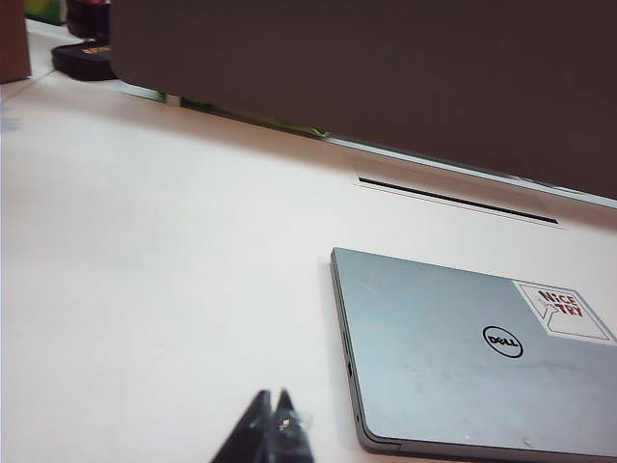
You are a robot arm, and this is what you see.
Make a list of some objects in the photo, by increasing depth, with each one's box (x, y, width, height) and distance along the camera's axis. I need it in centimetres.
1. silver Dell laptop: [332, 248, 285, 214]; 38.6 cm
2. dark brown panel: [0, 0, 31, 83]; 64.7 cm
3. dark brown panel: [112, 0, 505, 198]; 76.6 cm

